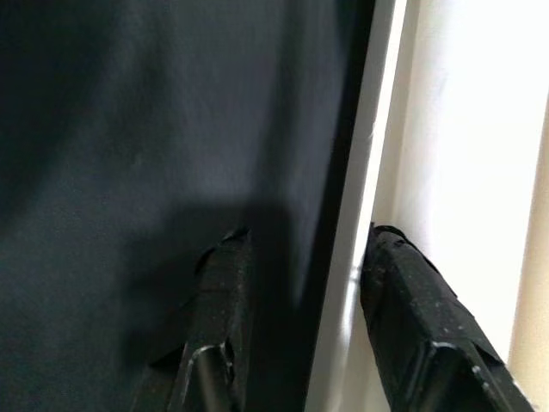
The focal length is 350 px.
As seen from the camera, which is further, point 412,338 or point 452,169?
point 452,169

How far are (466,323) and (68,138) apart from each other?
0.409 ft

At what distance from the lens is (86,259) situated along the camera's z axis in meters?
0.113

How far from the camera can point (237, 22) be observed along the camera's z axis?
0.134 m

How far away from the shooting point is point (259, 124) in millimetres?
135

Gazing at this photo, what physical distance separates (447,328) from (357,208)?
0.036 m

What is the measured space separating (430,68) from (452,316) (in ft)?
0.276

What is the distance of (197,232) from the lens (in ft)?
0.403

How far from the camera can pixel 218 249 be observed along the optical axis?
3.40 inches

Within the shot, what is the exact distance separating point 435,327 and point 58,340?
0.109m

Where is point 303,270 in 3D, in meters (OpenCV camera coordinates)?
(0.011, 0.024, 0.130)

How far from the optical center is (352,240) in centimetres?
8.7

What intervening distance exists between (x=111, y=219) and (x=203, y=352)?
73mm

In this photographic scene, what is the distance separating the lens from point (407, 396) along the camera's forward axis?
0.066m

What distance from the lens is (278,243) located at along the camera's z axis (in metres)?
0.132

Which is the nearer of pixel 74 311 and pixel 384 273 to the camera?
pixel 384 273

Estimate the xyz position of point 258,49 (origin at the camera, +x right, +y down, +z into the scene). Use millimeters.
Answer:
(-6, -62, 136)

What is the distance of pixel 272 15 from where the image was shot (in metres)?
0.138

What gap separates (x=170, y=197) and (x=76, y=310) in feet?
0.152

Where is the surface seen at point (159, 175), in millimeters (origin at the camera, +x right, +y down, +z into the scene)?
(-40, -11, 120)

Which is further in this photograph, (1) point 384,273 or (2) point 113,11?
(2) point 113,11
